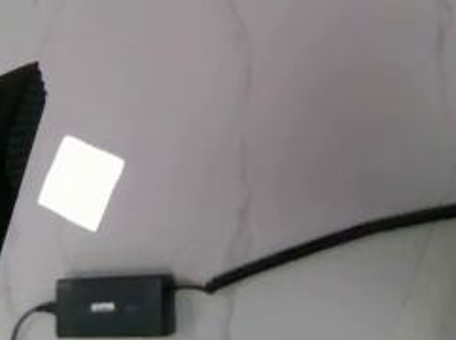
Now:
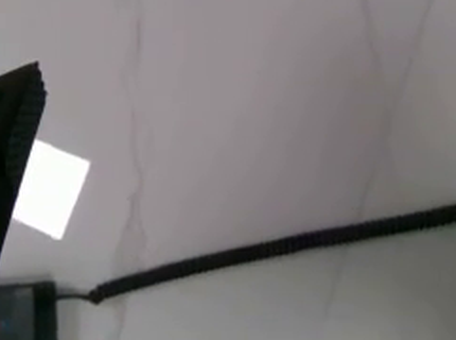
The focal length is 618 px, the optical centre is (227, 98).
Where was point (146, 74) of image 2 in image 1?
[254, 109]
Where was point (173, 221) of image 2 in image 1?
[276, 231]
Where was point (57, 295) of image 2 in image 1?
[176, 286]
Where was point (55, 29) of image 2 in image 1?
[175, 66]
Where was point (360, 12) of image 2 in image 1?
[436, 69]
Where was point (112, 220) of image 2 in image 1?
[224, 227]
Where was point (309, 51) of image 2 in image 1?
[393, 99]
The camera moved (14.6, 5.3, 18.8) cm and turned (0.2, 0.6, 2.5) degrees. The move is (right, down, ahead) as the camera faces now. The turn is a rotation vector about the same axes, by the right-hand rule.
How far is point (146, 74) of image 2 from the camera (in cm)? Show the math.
Same point in image 1: (254, 109)
Lens distortion: small
With the camera's turn undone = (254, 109) rotated by (-0.2, -0.6, -2.5) degrees = (248, 110)
Disparity in x = 248 - 146 = 102 px
Pixels from centre = 248 - 227 = 21 px
Depth = (focal length * move right - pixels from centre * move ahead) / disparity = (618 * 14.6 - 21 * 18.8) / 102 = (9022.8 - 394.8) / 102 = 8628 / 102 = 84.6 cm
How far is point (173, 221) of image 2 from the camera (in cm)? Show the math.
Same point in image 1: (276, 231)
Lens distortion: small
With the camera's turn undone = (276, 231) rotated by (-0.2, -0.6, -2.5) degrees = (275, 231)
Disparity in x = 275 - 173 = 102 px
Pixels from centre = 275 - 227 = 48 px
Depth = (focal length * move right - pixels from centre * move ahead) / disparity = (618 * 14.6 - 48 * 18.8) / 102 = (9022.8 - 902.4) / 102 = 8120.4 / 102 = 79.6 cm
